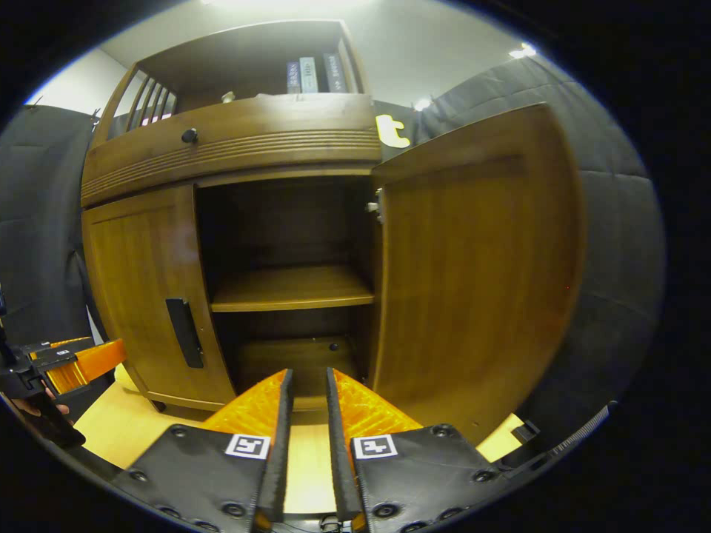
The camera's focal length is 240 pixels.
Along the camera's viewing axis, point (404, 320) is 29 centimetres out.
The estimated depth of the round knob at (189, 135) from the camera is 22 centimetres.
In the real scene, point (321, 109) and the round knob at (189, 135) are separated by 20 centimetres, point to point.
The distance separating point (208, 166) and point (160, 150) is roughly 11 centimetres.
Seen from the camera, point (187, 179) lies at a depth of 26 centimetres.
distance from point (187, 179) to point (364, 124) is roughly 28 centimetres
As for point (364, 124) and point (208, 166), the farther away is point (364, 124).
